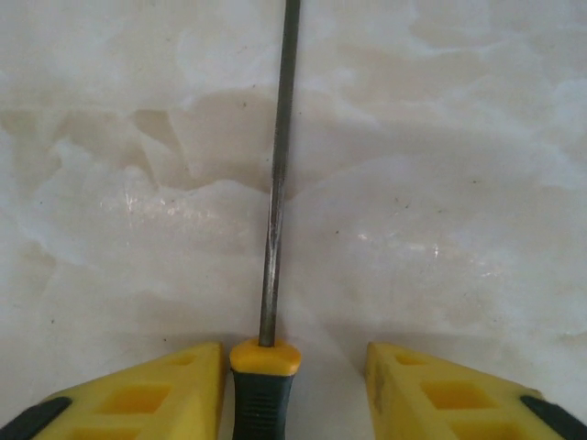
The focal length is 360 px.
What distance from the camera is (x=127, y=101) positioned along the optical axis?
0.093 m

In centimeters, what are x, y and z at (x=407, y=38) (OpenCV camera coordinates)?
(2.9, -4.8, 9.2)

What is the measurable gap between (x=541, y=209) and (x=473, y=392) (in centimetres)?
5.3

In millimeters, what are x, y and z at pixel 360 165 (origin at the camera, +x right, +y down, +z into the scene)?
(17, -15, 93)

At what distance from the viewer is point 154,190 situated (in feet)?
0.307

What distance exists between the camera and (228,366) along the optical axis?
0.096 metres

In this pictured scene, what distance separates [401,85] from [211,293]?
0.073 m

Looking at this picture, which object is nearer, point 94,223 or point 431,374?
point 431,374

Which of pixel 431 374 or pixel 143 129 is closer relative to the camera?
pixel 431 374

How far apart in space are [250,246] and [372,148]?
1.58 inches

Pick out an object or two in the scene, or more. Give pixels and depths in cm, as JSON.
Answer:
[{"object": "yellow-and-black-handled screwdriver", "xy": [263, 385], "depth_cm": 8.8}]

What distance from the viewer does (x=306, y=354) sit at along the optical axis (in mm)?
94

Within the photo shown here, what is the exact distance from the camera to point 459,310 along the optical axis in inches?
3.66

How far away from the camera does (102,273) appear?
94 mm

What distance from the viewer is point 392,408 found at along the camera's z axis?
0.234 feet

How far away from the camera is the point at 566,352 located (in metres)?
0.093

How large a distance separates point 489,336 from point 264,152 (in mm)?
75
